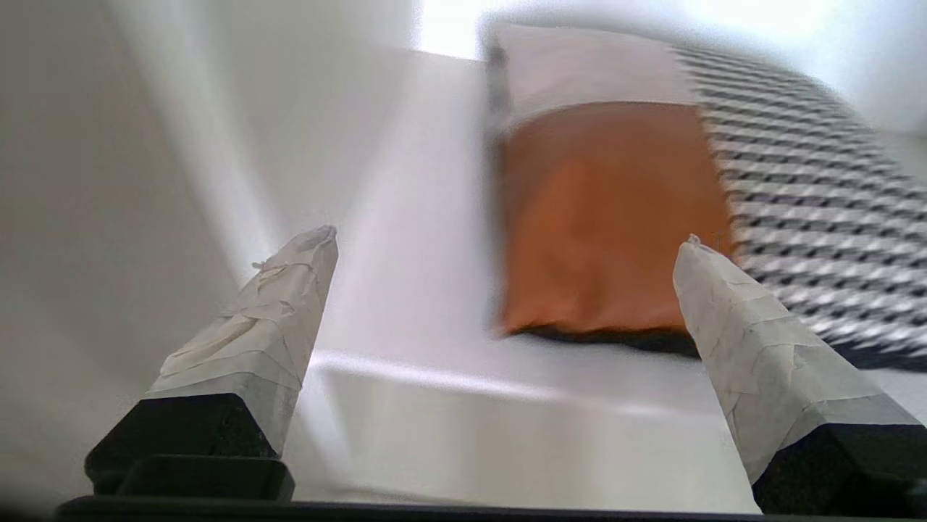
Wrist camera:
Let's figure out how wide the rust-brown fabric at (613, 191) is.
174mm.
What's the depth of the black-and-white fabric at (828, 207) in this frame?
383mm.
